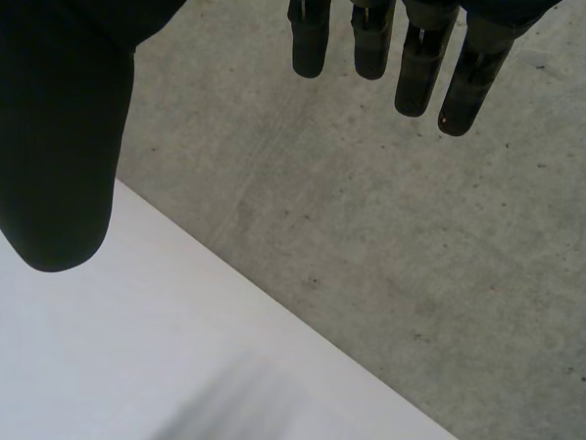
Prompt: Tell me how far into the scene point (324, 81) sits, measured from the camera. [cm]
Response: Approximately 67.4cm.

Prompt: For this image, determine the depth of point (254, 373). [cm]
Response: Approximately 51.2cm.

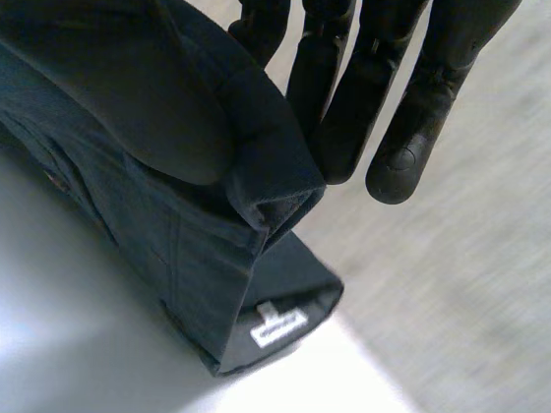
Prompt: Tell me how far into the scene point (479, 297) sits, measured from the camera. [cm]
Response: Approximately 51.0cm.

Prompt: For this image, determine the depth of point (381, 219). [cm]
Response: Approximately 56.2cm.

